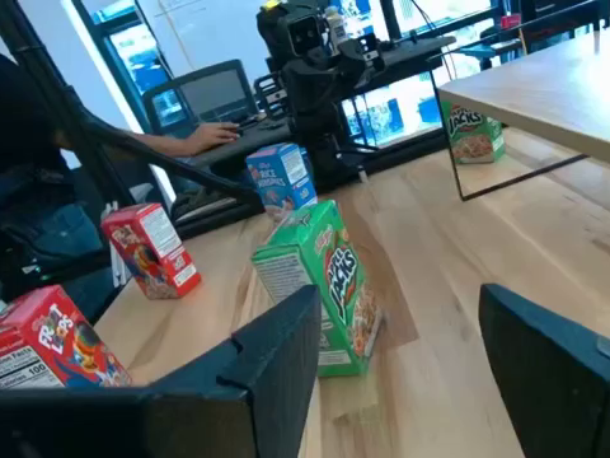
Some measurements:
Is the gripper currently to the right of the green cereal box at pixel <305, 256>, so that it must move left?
yes

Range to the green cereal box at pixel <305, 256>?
Estimated at 10.7 inches.

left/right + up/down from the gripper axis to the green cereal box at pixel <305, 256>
It's 2.0 inches to the left and 2.2 inches down.

